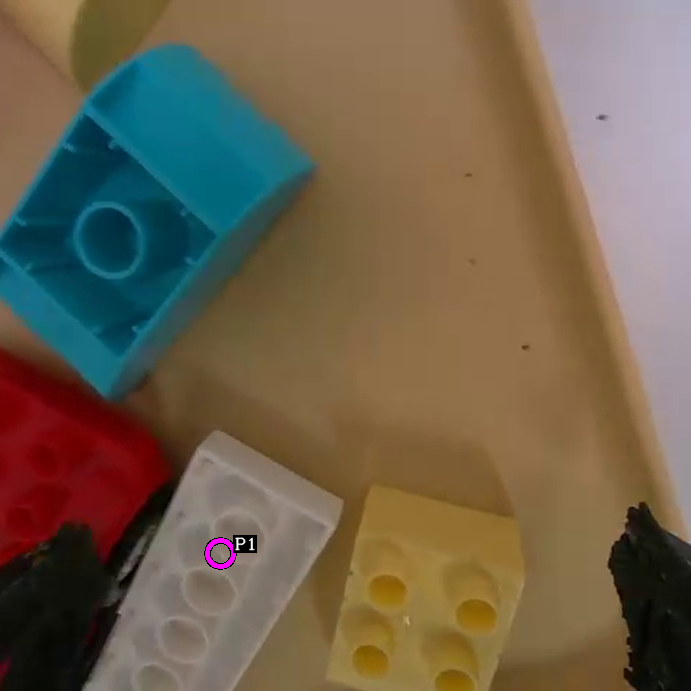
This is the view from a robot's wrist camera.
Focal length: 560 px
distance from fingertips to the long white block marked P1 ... 1.4 inches
